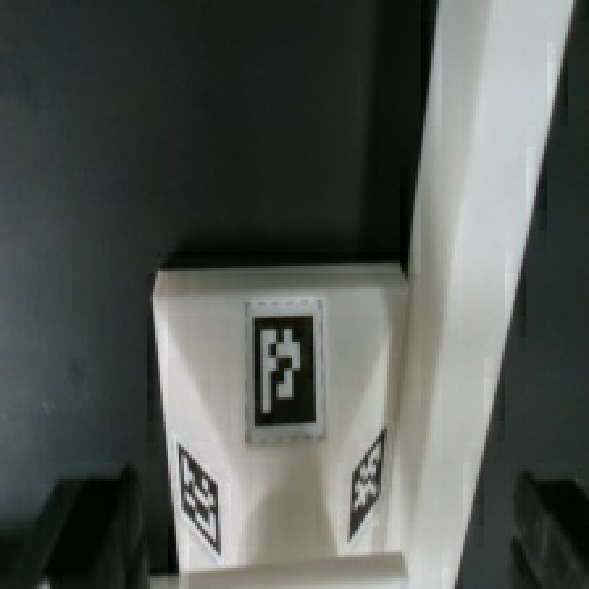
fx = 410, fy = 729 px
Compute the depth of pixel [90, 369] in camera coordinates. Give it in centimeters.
15.3
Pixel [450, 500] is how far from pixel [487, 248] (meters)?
0.054
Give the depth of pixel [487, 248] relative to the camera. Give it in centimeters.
11.5
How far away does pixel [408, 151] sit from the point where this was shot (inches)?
5.5
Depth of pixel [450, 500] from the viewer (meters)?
0.142
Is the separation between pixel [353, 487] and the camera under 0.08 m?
no
